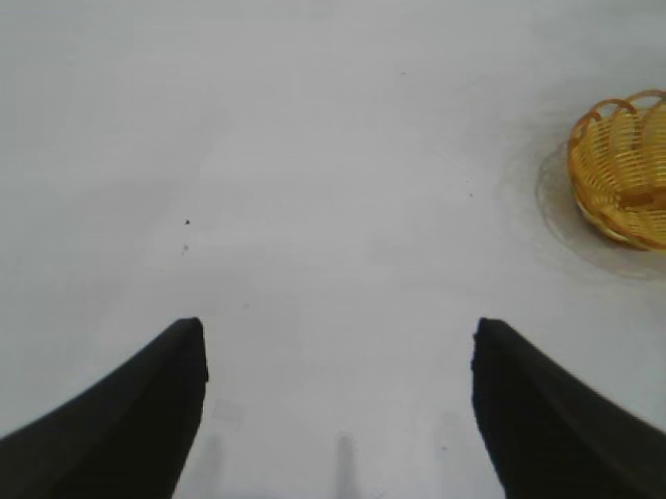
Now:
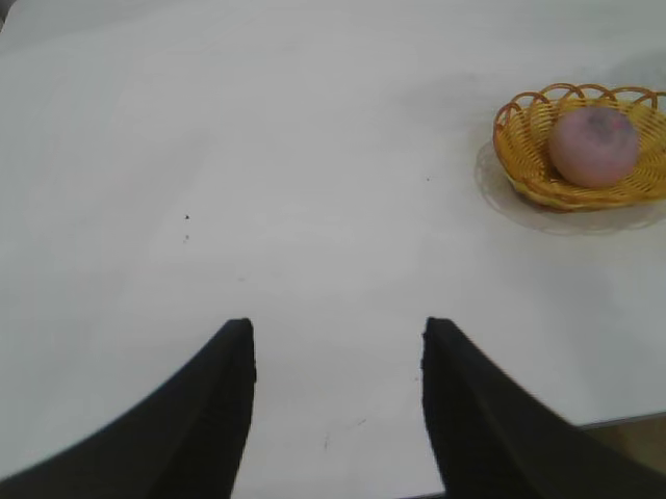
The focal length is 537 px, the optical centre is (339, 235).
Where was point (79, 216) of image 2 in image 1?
[62, 211]
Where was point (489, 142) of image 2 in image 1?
[556, 155]
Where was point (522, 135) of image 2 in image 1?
[598, 150]
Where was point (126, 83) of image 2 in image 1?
[126, 43]
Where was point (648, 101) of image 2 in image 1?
out of view
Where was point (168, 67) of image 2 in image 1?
[176, 25]
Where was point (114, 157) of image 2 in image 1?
[107, 138]
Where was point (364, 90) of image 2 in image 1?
[408, 73]
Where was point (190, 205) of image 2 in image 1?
[194, 206]
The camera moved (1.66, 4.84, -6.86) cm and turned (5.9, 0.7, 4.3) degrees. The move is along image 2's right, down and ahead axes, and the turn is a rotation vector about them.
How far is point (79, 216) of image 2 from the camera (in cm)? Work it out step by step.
In image 1: (62, 211)
Lens distortion: small
Corrected for the turn = (62, 211) rotated by (-5.9, -0.7, -4.3) degrees = (54, 288)
Parallax in y = 288 - 216 = 72 px
Pixels from centre = 288 - 235 = 53 px
Depth = (focal length · move down - pixels from centre · move ahead) / parallax = (537 · 4.84 - 53 · (-6.86)) / 72 = (2599.08 - (-363.58)) / 72 = 2962.66 / 72 = 41.1 cm
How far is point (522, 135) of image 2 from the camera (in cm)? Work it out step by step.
In image 1: (598, 150)
Lens distortion: small
Corrected for the turn = (598, 150) rotated by (-5.9, -0.7, -4.3) degrees = (582, 188)
Parallax in x = 582 - 522 = 60 px
Pixels from centre = 582 - 339 = 243 px
Depth = (focal length · move right - pixels from centre · move ahead) / parallax = (537 · 1.66 - 243 · (-6.86)) / 60 = (891.42 - (-1666.98)) / 60 = 2558.4 / 60 = 42.6 cm
